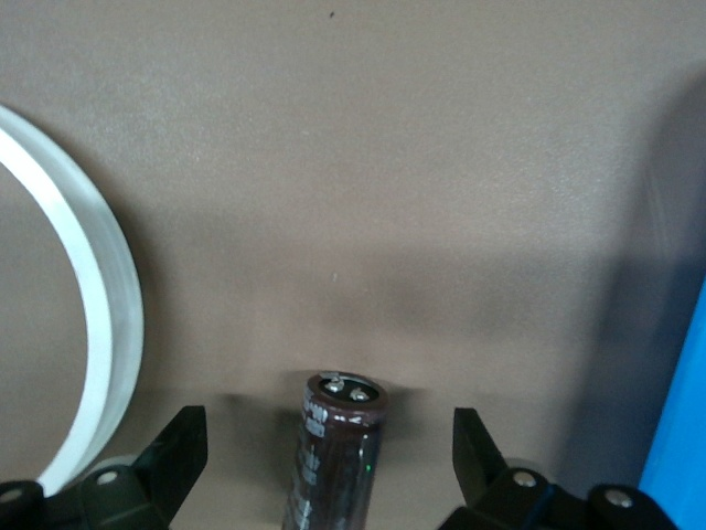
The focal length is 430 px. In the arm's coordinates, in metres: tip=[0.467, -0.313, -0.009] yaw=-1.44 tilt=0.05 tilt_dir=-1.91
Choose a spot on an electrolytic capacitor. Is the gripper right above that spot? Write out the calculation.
Electrolytic capacitor: at (333, 465)
Spot straight below the gripper: (329, 431)
Error right in the picture ≈ 0.002 m
Error up in the picture ≈ 0.005 m (as if seen from straight overhead; perspective puts the point's pixel below the landing spot)
Picture right, in the arm's axes = (cos(yaw), sin(yaw)) = (cos(-1.44), sin(-1.44)) = (0.130, -0.991)
Picture up, in the arm's axes = (-sin(yaw), cos(yaw)) = (0.991, 0.130)
Move = error right · picture right + error up · picture up = 0.002 · (0.130, -0.991) + 0.005 · (0.991, 0.130) = (0.005, -0.001) m
New position = tip + move = (0.467, -0.313) + (0.005, -0.001) = (0.472, -0.314) m
Distance to move = √(0.005² + (-0.001)²) = 0.005 m
Lined up (within 0.02 m)? 0.005 < 0.02, so yes
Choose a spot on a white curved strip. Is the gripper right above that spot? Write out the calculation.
White curved strip: at (105, 299)
Spot straight below the gripper: (329, 431)
Error right in the picture ≈ -0.065 m
Error up in the picture ≈ 0.058 m
Picture right, in the arm's axes = (cos(yaw), sin(yaw)) = (cos(-1.44), sin(-1.44)) = (0.130, -0.991)
Picture up, in the arm's axes = (-sin(yaw), cos(yaw)) = (0.991, 0.130)
Move = error right · picture right + error up · picture up = -0.065 · (0.130, -0.991) + 0.058 · (0.991, 0.130) = (0.049, 0.072) m
New position = tip + move = (0.467, -0.313) + (0.049, 0.072) = (0.516, -0.241) m
Distance to move = √(0.049² + 0.072²) = 0.087 m
Lined up (within 0.02 m)? 0.087 ≥ 0.02, so no
